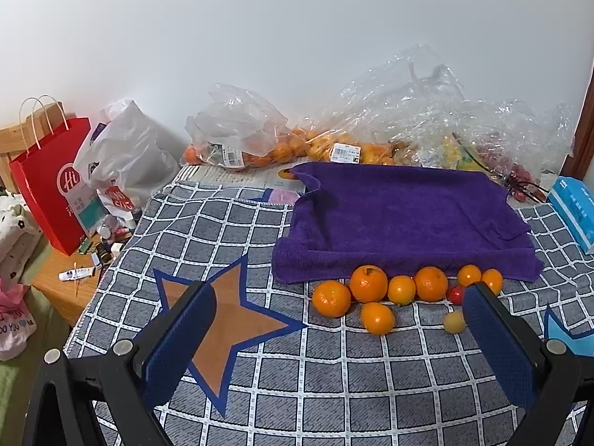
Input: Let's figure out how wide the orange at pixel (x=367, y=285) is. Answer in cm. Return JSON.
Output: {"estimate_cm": 4.3}
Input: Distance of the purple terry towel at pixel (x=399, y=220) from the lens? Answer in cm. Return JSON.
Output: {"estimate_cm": 44.2}
